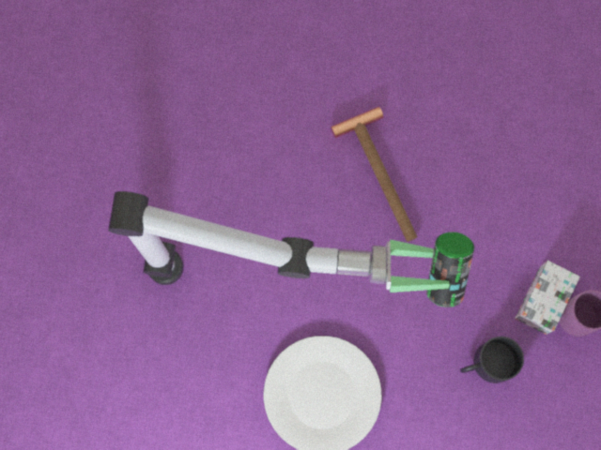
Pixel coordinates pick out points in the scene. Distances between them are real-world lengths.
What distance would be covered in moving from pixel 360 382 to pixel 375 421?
8.4cm

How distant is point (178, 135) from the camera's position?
2.16 meters

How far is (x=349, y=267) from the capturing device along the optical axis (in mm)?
1732

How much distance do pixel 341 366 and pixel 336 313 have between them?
107 millimetres

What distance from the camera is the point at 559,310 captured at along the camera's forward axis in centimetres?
200.0

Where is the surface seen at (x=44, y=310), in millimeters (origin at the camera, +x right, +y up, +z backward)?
(-521, -175, -2083)

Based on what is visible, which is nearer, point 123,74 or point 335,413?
point 335,413

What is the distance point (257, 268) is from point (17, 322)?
0.50 metres

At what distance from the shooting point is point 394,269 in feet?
6.88

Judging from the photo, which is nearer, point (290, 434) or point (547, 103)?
point (290, 434)

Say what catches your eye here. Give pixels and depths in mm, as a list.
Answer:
- can (451, 267): 1704 mm
- hammer (377, 164): 2119 mm

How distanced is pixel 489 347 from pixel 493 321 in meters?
0.06

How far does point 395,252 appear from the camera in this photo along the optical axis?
177.8 cm

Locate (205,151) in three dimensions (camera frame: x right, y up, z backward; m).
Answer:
(-0.201, 0.155, -2.154)

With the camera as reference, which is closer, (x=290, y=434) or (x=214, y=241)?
(x=214, y=241)

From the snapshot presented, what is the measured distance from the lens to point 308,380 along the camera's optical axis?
2.04 meters

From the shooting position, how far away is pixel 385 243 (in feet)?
6.92

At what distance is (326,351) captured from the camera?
6.722 feet
